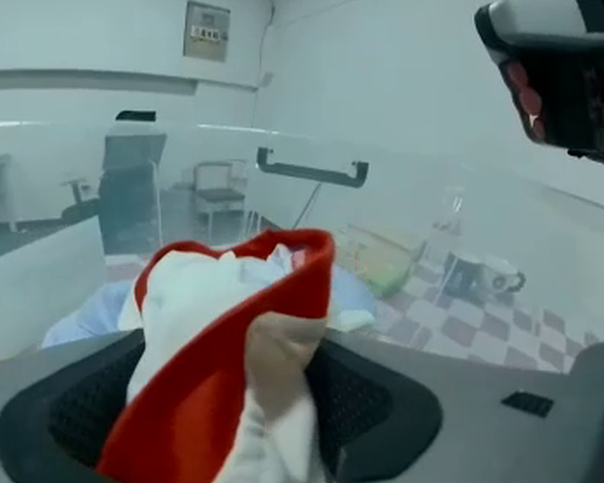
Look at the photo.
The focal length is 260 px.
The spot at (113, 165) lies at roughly 8.9 inches from the camera.
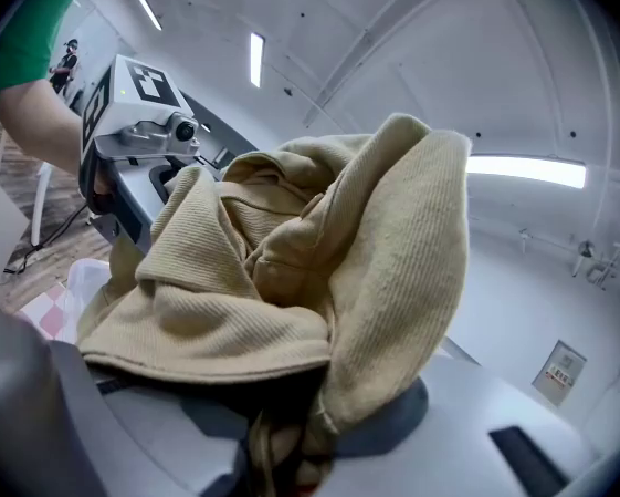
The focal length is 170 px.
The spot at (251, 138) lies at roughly 135.6 inches from the camera.
